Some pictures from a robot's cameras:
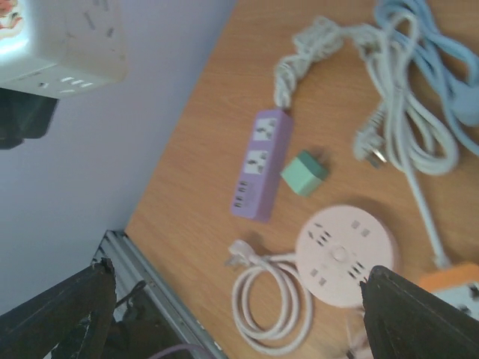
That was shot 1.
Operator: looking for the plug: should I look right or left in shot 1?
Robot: right
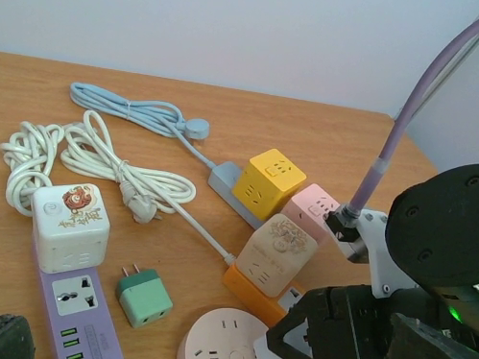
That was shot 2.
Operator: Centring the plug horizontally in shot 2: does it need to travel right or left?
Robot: right
